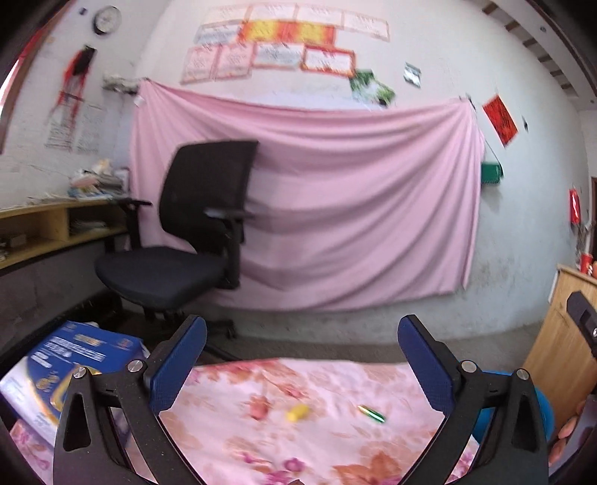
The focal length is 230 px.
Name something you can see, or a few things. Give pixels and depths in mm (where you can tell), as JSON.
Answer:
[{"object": "green lighter-like stick", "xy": [371, 414], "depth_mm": 247}, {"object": "floral-clothed counter", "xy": [336, 448]}]

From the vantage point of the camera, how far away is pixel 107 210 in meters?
0.730

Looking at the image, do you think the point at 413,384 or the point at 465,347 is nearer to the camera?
the point at 413,384

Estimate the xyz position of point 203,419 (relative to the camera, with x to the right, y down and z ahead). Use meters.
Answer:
(-0.111, 0.193, 0.194)

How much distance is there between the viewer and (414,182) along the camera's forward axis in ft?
3.301

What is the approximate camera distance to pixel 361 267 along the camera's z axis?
1.057 metres

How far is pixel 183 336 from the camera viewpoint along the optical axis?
0.083 meters

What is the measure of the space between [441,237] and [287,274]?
805 millimetres

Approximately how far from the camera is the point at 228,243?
0.679 m

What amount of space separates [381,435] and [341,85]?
130.8 cm

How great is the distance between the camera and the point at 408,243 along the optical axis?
1020 millimetres

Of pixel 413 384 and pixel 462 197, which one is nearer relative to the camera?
pixel 413 384

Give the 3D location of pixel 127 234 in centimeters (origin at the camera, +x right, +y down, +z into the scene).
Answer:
(-79.8, -7.7, 84.5)

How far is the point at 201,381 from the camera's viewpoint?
276 millimetres

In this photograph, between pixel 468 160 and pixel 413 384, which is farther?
pixel 468 160

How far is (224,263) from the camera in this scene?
76.5 centimetres

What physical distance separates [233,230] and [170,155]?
0.630 m

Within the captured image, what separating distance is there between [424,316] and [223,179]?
1.306 meters
